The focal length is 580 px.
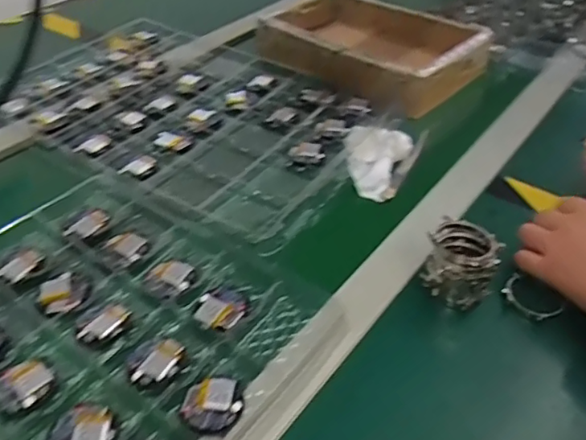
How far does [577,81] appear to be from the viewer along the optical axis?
779 mm

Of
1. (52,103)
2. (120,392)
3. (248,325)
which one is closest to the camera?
(120,392)

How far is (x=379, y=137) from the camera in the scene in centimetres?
64.9

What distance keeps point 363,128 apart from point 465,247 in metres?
0.235

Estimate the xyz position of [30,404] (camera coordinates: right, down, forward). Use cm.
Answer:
(-17.8, 12.5, 39.8)

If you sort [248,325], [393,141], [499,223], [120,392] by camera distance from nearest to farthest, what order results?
[120,392]
[248,325]
[499,223]
[393,141]

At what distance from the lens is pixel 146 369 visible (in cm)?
41.7

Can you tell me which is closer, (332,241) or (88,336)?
(88,336)

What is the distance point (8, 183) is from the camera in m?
1.618

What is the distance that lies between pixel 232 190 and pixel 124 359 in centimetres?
21.6

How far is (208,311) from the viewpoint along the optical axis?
0.458 metres

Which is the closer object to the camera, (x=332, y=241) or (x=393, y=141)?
(x=393, y=141)

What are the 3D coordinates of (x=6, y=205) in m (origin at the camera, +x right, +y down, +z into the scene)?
(-0.804, -0.041, 1.632)

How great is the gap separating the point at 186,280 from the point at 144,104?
306 millimetres

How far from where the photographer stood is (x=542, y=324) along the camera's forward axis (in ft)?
1.512

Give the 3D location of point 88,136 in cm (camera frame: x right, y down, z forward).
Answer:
(-22.9, -9.3, 64.8)

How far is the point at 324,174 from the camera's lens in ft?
1.938

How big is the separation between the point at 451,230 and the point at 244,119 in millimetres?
296

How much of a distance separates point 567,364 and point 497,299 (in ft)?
0.226

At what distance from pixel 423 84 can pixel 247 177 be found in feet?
0.790

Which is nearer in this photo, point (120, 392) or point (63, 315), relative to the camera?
point (120, 392)

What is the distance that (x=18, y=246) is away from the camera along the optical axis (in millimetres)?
513

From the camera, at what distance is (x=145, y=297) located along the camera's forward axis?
47.0 cm
